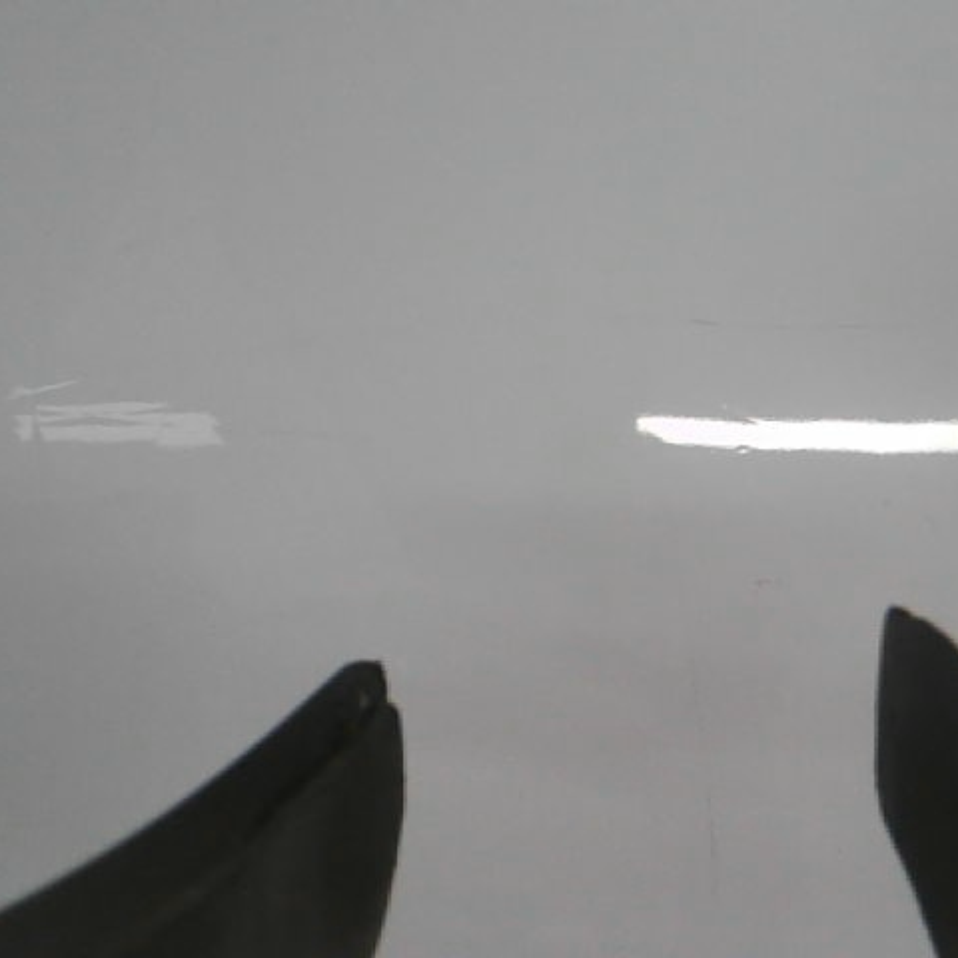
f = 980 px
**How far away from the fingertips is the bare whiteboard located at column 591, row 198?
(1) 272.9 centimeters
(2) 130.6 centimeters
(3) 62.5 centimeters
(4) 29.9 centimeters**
(4) 29.9 centimeters

